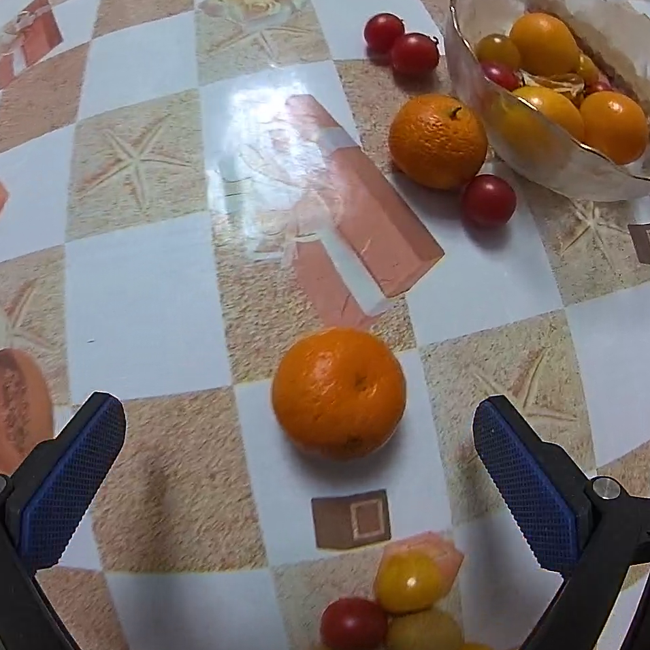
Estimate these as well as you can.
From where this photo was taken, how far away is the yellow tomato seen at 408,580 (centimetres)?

9.9cm

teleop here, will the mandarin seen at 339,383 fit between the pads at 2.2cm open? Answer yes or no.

No

